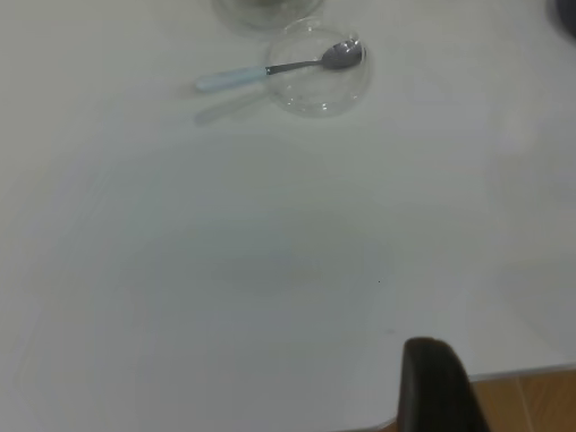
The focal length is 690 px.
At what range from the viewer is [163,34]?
0.590m

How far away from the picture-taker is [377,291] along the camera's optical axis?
1.610ft

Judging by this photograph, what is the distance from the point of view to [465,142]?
540 mm

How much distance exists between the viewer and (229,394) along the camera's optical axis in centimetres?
46.3

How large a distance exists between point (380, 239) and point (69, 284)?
0.743ft

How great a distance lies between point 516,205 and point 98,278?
310 millimetres

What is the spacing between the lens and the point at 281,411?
45.8 centimetres

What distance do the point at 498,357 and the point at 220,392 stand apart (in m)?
0.188

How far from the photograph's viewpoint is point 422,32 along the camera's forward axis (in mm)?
585

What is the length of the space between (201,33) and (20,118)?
0.163 m

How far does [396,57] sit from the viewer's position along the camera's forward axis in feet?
1.885

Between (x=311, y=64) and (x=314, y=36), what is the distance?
0.030 meters

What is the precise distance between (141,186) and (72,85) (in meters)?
0.113

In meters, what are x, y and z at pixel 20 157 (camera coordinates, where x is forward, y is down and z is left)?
(0.543, -0.046, 0.208)

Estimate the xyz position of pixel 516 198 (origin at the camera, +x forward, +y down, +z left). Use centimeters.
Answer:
(51.9, -1.2, -16.9)

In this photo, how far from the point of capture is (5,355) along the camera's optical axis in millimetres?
476

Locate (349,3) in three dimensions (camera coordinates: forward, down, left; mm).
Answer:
(599, -181, -53)

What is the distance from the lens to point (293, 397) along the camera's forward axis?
1.512 feet
